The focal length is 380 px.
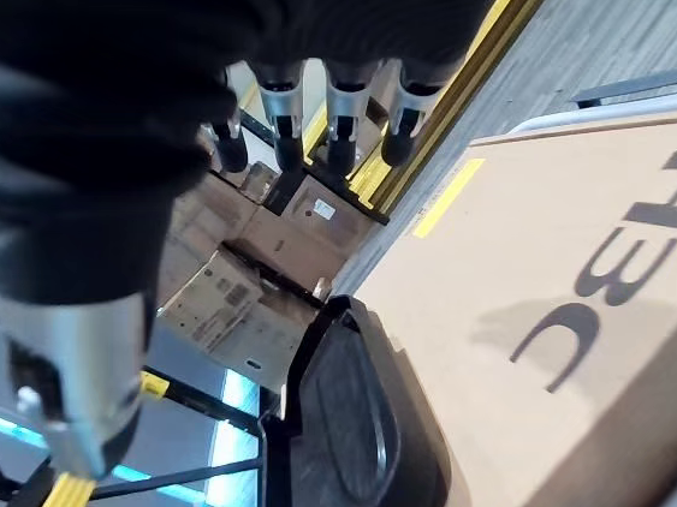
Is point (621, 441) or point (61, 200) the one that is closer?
point (61, 200)

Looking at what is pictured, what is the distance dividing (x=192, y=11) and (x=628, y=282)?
222mm

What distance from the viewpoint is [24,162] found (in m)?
0.066

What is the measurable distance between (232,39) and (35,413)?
125mm

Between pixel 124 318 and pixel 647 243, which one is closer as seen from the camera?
pixel 124 318

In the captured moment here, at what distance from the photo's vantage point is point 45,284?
80 mm

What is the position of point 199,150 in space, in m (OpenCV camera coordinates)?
(-0.034, -0.025, 0.089)

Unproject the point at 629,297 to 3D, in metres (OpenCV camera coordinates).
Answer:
(0.140, 0.021, 0.198)

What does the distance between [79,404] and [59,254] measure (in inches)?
2.39

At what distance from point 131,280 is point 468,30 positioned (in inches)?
4.03

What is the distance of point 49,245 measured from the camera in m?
0.075

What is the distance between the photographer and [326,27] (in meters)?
0.084

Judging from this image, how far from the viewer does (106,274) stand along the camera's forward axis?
8.6cm

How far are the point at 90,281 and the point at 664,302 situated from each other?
0.748 ft

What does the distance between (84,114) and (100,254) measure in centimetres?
3.1

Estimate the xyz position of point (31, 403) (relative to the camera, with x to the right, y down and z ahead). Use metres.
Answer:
(-0.092, 0.045, 0.106)

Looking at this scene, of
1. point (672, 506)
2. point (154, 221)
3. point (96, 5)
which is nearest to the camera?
point (96, 5)

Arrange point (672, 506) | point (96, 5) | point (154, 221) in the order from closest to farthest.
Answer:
point (96, 5), point (154, 221), point (672, 506)

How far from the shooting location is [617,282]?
20.4 centimetres

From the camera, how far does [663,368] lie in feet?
0.581

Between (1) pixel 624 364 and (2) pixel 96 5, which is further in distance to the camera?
(1) pixel 624 364

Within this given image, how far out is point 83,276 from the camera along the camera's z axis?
82 millimetres

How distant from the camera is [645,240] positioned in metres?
0.204
